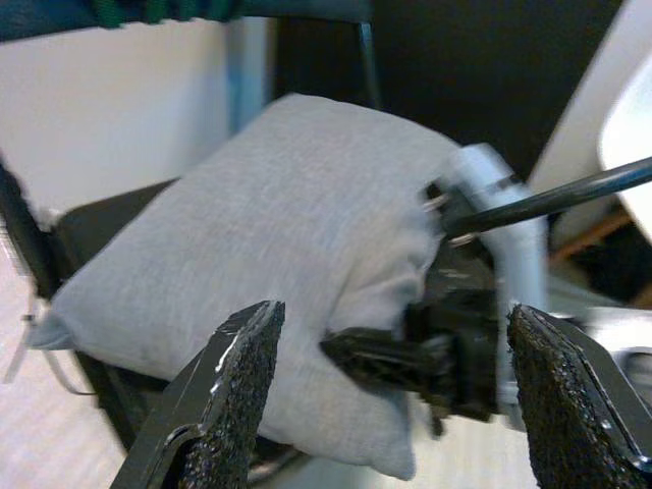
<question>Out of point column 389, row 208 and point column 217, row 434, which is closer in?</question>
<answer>point column 217, row 434</answer>
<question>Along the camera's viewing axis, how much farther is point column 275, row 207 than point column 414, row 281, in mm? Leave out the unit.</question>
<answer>45</answer>
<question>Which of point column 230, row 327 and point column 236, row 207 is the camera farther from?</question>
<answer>point column 236, row 207</answer>
